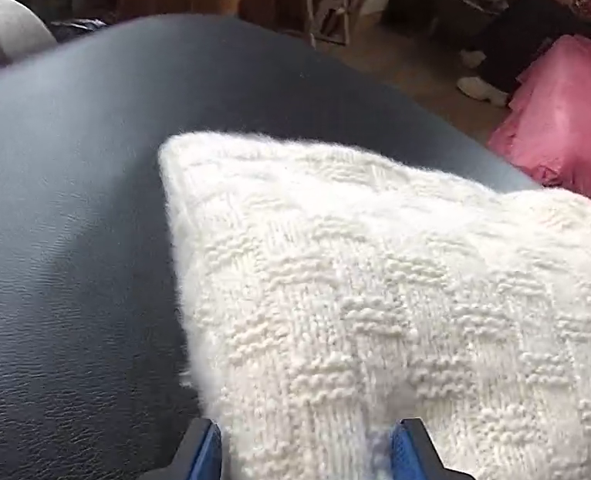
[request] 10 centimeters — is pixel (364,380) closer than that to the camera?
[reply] no
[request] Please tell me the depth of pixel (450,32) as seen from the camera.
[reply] approx. 205.8 centimeters
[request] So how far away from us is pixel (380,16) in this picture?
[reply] approx. 201.0 centimeters
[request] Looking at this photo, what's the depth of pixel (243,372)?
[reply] approx. 12.2 centimeters
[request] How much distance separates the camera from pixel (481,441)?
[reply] approx. 12.2 centimeters
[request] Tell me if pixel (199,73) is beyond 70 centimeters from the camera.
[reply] no
